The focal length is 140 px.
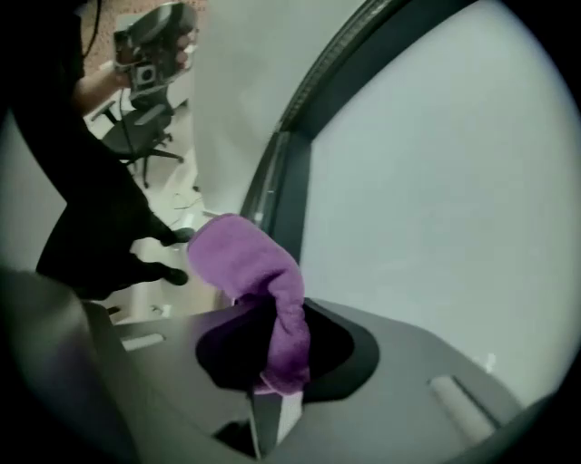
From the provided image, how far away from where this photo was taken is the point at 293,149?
270mm

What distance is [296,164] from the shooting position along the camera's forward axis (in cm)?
26.1

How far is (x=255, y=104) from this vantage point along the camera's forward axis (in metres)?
0.299

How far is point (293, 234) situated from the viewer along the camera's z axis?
220 mm

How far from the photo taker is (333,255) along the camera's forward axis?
159 mm

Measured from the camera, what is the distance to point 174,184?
114.3 centimetres

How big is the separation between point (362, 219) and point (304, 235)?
110mm

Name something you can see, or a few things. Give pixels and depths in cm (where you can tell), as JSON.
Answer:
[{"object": "frosted pane", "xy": [436, 182]}, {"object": "cloth", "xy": [246, 264], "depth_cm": 9.4}]

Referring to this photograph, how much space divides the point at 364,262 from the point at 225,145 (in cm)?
57.1

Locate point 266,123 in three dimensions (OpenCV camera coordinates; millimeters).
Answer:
(-74, -321, 347)

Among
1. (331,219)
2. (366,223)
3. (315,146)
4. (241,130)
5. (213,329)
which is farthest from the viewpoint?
(241,130)

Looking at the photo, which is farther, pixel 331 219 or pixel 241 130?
pixel 241 130

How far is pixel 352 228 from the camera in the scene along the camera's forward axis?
0.468ft

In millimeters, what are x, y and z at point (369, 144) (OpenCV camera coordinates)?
(98, -108, 142)

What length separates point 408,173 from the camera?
0.095 m

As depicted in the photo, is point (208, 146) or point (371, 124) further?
point (208, 146)

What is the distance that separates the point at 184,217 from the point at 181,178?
49.9cm

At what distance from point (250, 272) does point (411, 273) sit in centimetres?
11.8
